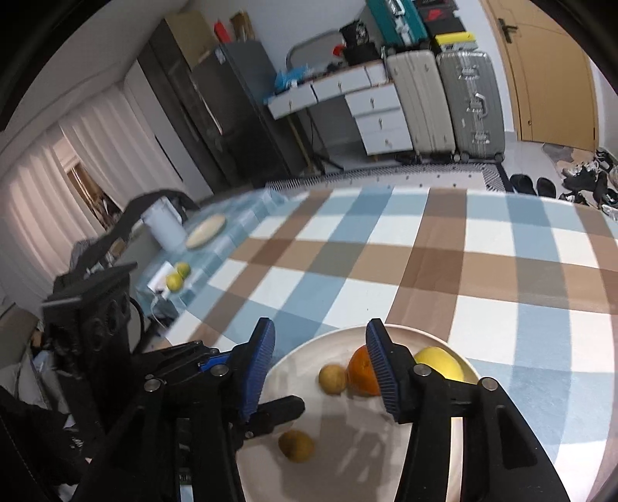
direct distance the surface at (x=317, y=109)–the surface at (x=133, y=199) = 1814 millimeters
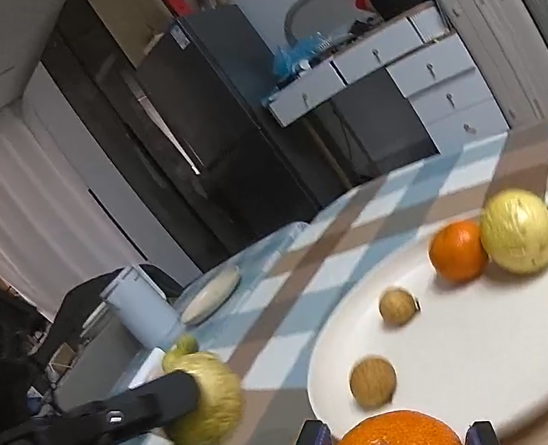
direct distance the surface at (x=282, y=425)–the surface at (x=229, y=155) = 2217 millimeters
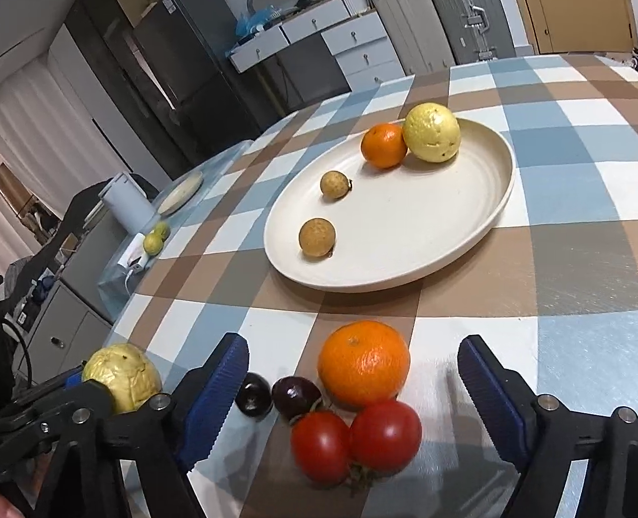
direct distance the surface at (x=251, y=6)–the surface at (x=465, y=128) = 2350 millimeters
